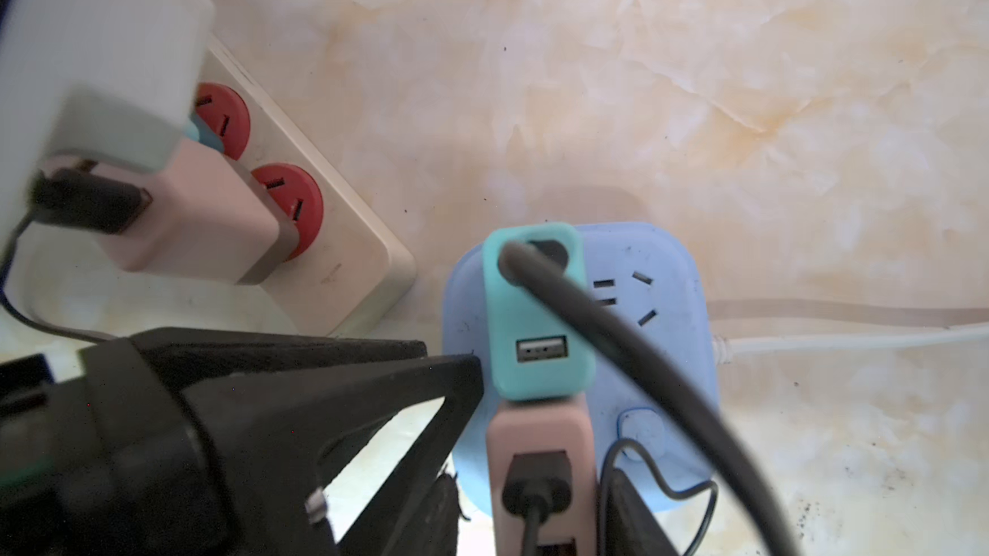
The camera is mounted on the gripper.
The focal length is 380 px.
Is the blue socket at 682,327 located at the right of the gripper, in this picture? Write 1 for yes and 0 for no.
1
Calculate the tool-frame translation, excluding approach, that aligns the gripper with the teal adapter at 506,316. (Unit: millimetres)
7mm to the left / 38mm up
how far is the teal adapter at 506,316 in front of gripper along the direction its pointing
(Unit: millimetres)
17mm
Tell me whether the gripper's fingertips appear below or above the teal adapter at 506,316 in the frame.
below
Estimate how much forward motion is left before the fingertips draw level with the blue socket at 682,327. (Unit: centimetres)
5.4cm
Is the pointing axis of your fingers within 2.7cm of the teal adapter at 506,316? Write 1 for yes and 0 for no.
0
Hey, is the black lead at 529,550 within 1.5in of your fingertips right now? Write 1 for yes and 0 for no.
1
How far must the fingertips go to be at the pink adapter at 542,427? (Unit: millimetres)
19mm
